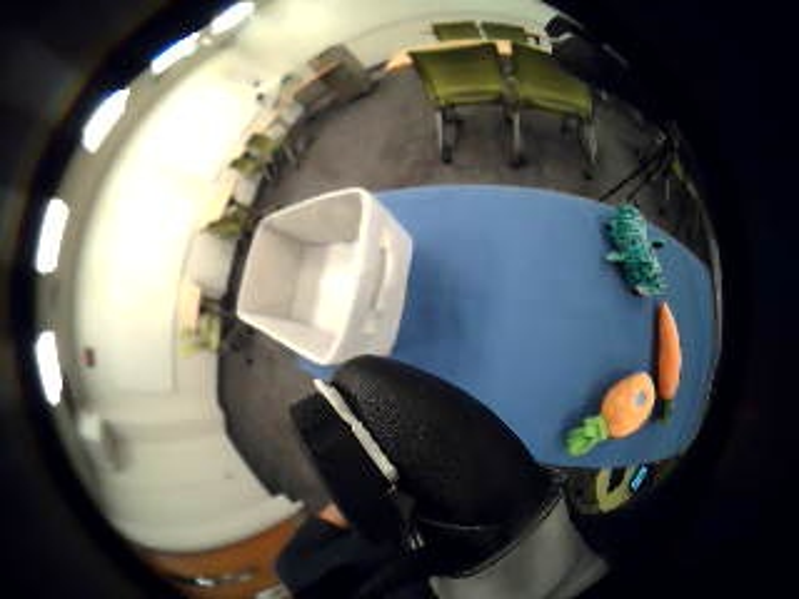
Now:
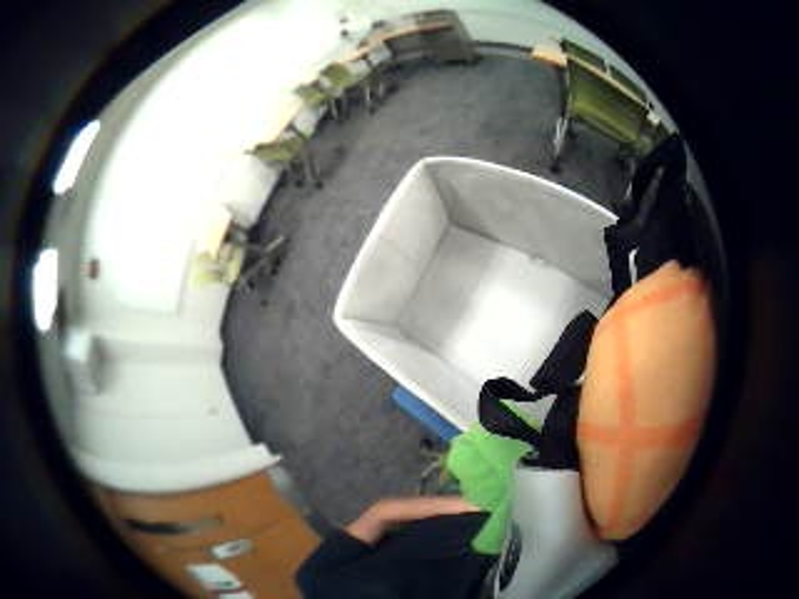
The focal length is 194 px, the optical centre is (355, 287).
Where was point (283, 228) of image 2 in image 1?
hidden
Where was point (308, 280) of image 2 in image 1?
hidden
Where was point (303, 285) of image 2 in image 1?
hidden
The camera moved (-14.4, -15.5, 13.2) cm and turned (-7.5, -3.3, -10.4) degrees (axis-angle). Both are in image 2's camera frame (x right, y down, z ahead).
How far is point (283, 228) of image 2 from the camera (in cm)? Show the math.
Match in image 1: hidden, so can't triangulate
Depth ≈ 201.8 cm
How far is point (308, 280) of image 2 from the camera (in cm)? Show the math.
Match in image 1: hidden, so can't triangulate
Depth ≈ 159.8 cm
